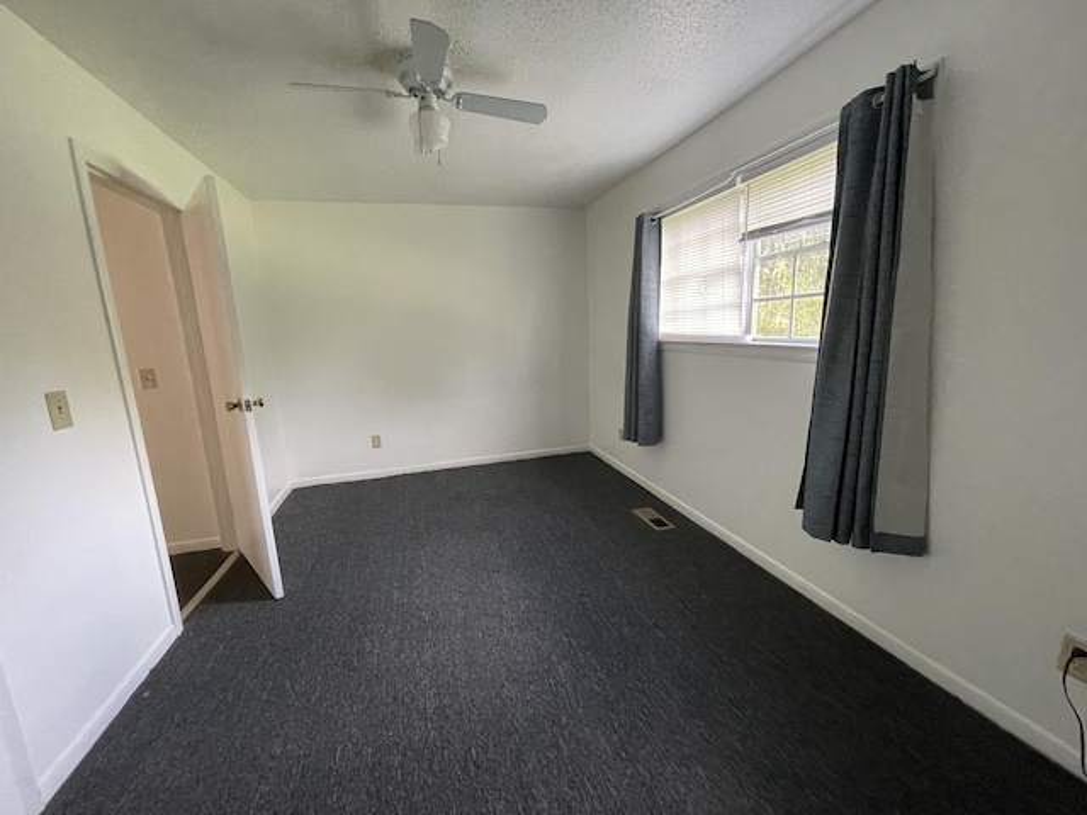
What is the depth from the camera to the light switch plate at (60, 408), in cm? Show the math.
Edges: (54, 391), (63, 429)
True size across the view ≈ 12.4 cm
Size in pixels = √((63 − 54)² + (429 − 391)²) = 39 px
Focal length ≈ 420 px
Depth = focal length × true size / size in pixels = 420 × 12.4 / 39 = 133.5 cm
